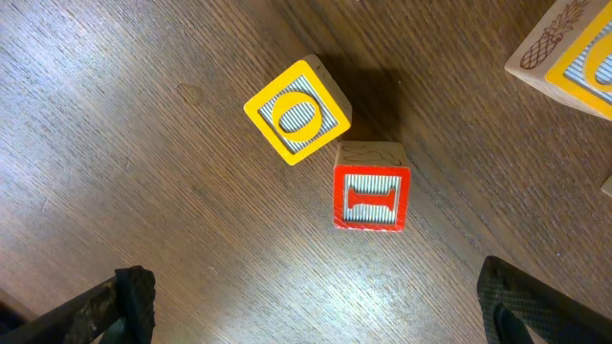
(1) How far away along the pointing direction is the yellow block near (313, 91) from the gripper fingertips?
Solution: 43 millimeters
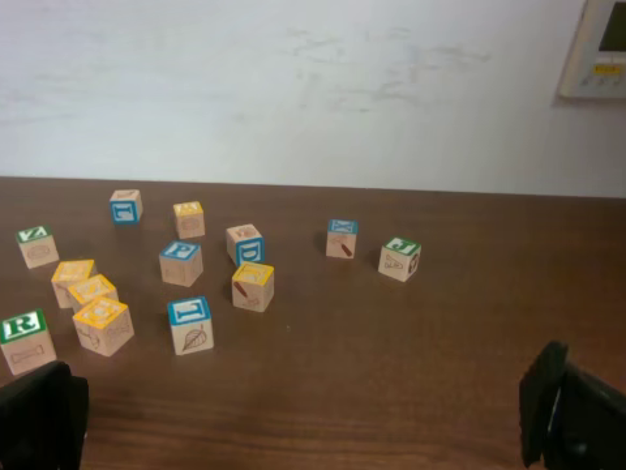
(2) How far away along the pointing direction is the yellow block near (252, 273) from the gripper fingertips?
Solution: 255 millimeters
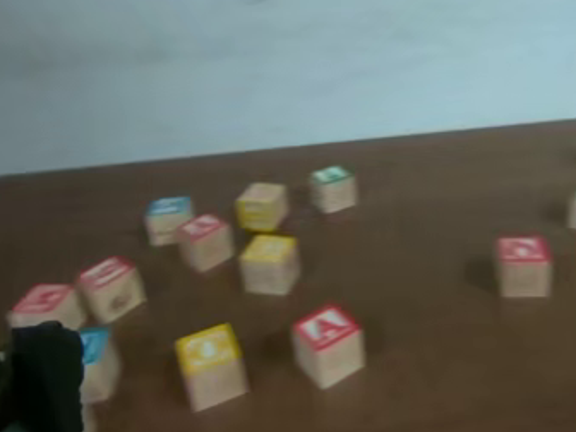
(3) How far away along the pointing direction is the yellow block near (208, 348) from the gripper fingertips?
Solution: 168 millimeters
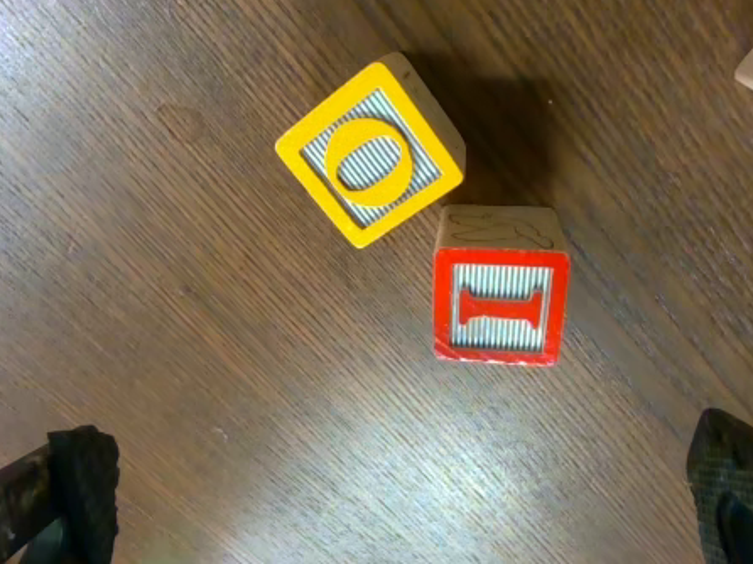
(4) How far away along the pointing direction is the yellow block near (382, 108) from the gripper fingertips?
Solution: 44 millimeters
